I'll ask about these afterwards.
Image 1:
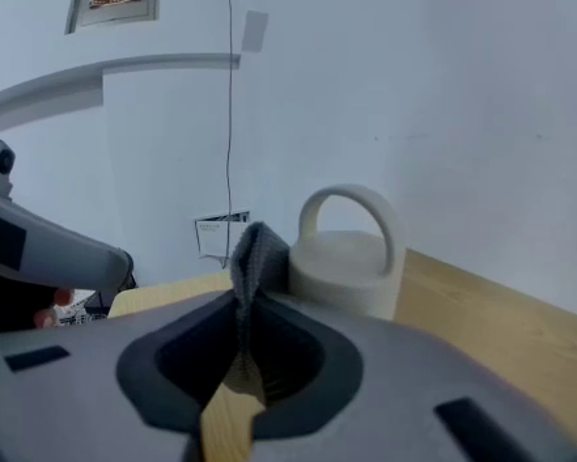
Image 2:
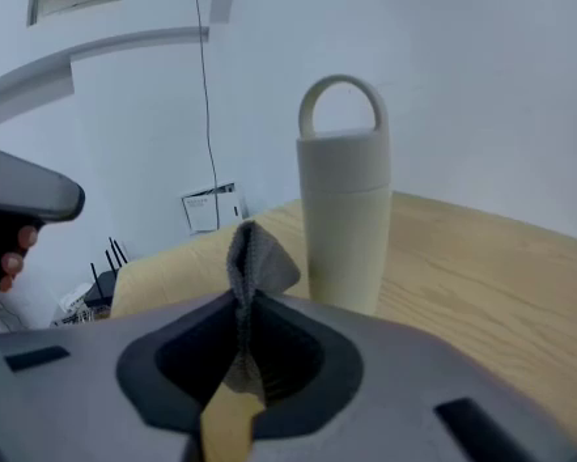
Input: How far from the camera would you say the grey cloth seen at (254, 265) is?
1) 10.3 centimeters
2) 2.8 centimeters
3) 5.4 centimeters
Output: 1)
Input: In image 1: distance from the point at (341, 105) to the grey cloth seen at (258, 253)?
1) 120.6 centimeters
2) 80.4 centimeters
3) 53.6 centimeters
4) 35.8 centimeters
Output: 3)
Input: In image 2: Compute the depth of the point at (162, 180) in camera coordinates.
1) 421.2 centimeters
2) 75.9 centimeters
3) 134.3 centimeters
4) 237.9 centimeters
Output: 2)
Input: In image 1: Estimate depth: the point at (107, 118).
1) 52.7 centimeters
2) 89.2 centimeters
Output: 1)
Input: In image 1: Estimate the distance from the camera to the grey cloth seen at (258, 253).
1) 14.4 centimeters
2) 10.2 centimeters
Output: 2)
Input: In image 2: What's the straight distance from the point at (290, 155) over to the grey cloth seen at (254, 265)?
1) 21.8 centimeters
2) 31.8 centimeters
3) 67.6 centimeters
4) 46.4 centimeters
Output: 3)
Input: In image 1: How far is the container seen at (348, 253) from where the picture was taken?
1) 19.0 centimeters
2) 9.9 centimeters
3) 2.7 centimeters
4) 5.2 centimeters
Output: 2)
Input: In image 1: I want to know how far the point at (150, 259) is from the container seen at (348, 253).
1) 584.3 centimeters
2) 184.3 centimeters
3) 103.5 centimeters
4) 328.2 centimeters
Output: 3)
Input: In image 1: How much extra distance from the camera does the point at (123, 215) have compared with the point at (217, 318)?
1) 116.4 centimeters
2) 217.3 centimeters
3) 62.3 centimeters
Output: 3)
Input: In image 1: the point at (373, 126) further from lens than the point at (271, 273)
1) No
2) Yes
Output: 2)
